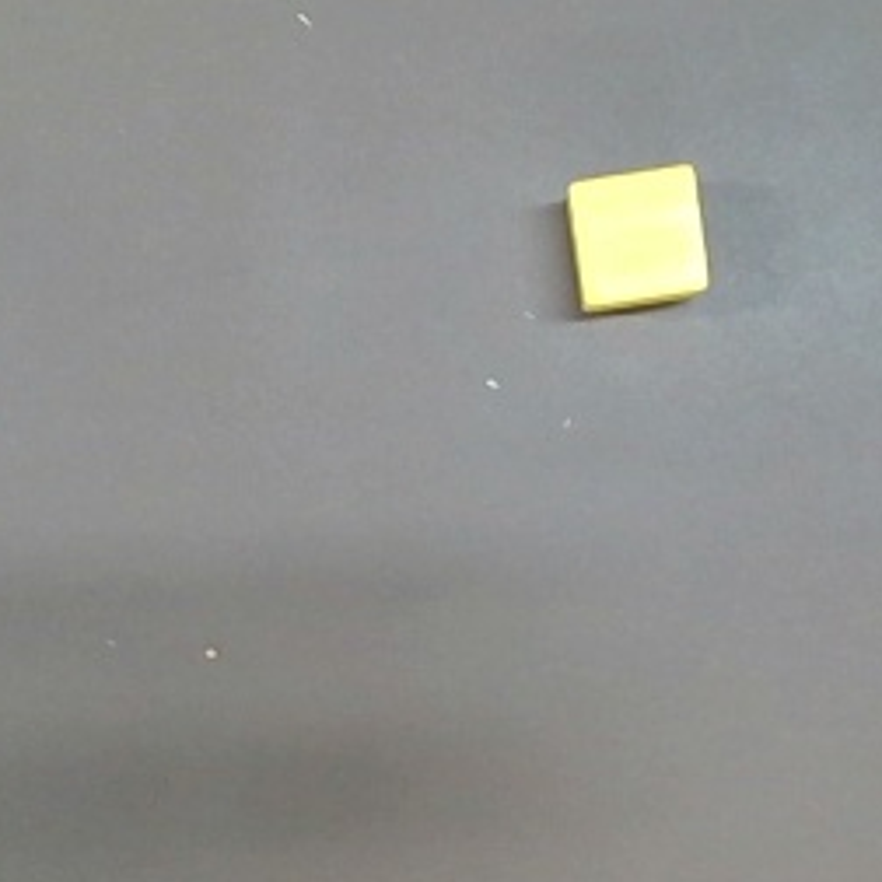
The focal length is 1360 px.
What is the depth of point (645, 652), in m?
0.600
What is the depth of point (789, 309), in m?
0.579
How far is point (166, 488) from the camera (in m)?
0.596
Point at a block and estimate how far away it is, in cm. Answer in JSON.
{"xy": [638, 239], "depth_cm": 53.6}
